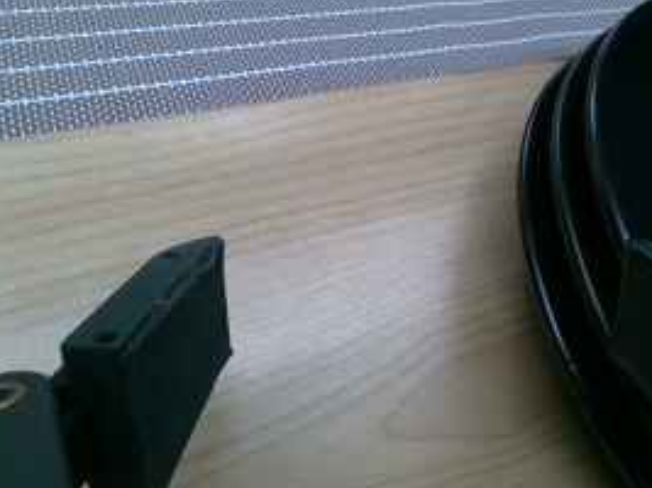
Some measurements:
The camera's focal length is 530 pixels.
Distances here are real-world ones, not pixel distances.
A straight line from the spot at pixel (x=377, y=267) to the spot at pixel (x=382, y=108) would be 6 centimetres long.
Looking at the spot at pixel (x=372, y=262) and the placemat at (x=228, y=30), the one further back is the placemat at (x=228, y=30).
Looking through the camera, the spot at pixel (x=382, y=108) is about 18 centimetres away.
The 3D distance between the spot at pixel (x=372, y=262) and the spot at pixel (x=159, y=40) comes to 10 centimetres.
